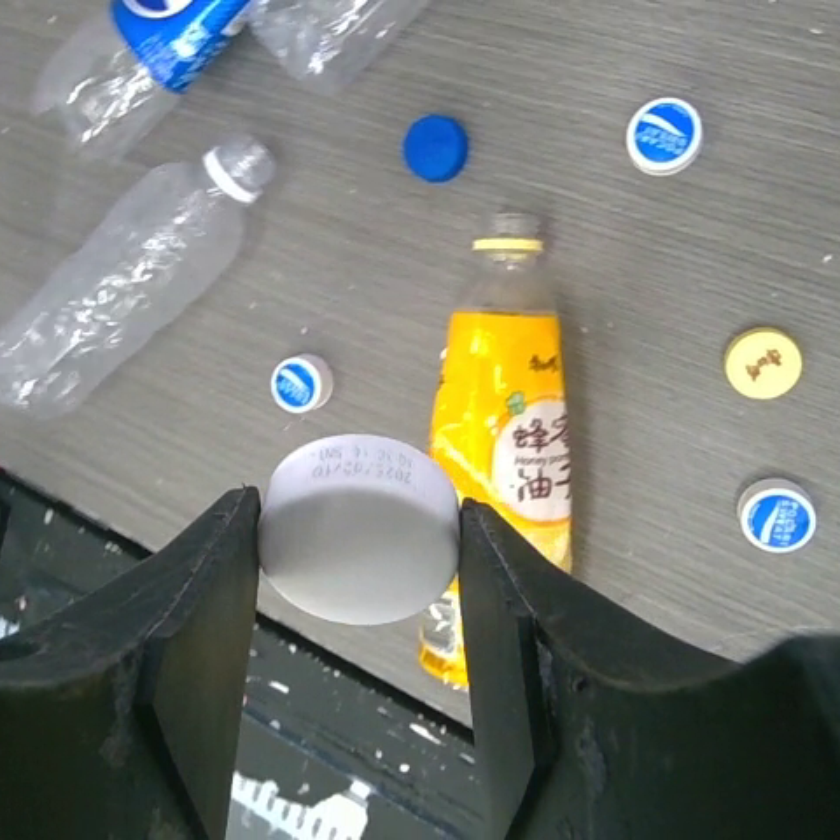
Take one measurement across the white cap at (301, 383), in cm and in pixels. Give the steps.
Physical size ≈ 3.5 cm
Endpoints: (272, 393), (332, 373)
Apparent size = √((332 - 272)² + (393 - 373)²) = 63 px
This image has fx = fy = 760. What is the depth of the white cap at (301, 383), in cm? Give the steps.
Depth = focal length · physical size / apparent size = 760 · 3.5 / 63 = 42.2 cm
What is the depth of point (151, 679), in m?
0.069
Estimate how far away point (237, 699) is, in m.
0.114
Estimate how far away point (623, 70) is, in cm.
33.1
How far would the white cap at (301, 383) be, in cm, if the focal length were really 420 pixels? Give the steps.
Depth = focal length · physical size / apparent size = 420 · 3.5 / 63 = 23.3 cm
